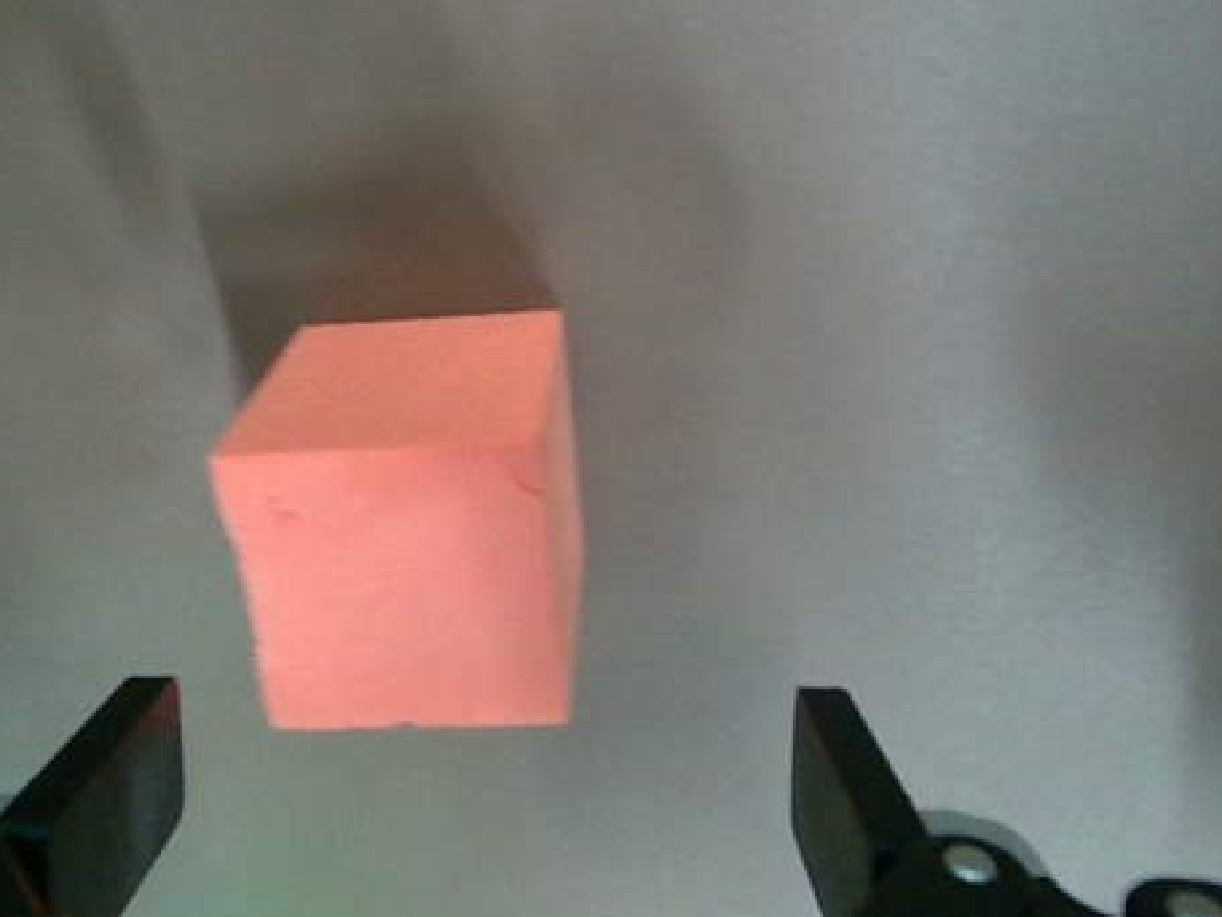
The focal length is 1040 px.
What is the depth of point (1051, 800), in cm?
26.1
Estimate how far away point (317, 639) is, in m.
0.192
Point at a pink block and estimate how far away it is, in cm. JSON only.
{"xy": [395, 470], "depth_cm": 17.7}
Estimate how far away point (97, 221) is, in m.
0.228
